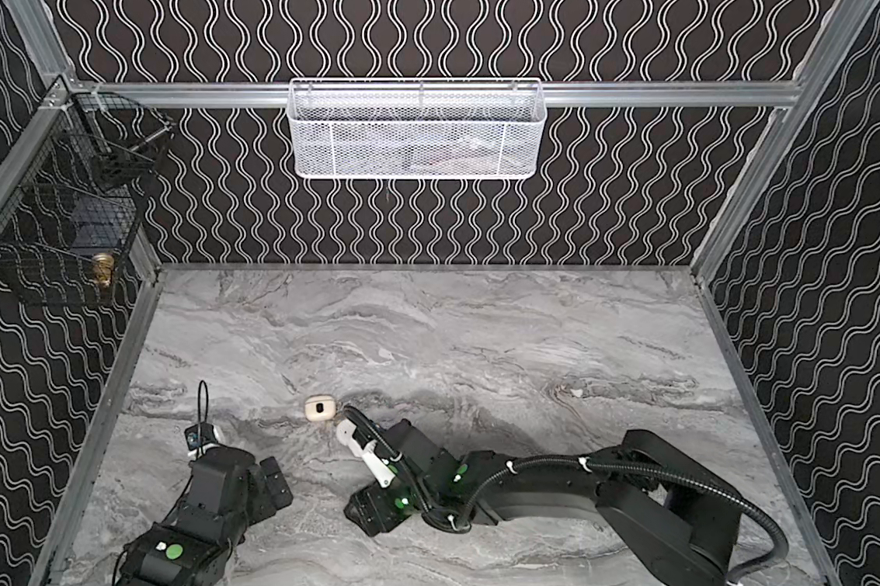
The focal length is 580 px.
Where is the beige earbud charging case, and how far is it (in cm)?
(318, 409), 99.2 cm
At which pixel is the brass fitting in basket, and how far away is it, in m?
(103, 261), 0.833 m
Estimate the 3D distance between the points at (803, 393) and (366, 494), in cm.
74.0
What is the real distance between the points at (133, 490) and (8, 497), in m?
0.170
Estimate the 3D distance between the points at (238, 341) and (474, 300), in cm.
47.2
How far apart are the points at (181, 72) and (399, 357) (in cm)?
60.8
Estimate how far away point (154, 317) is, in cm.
114.9
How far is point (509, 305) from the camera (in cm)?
117.1
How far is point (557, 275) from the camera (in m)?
1.224
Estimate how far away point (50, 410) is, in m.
0.925
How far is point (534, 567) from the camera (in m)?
0.855
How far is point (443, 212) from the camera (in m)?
1.170
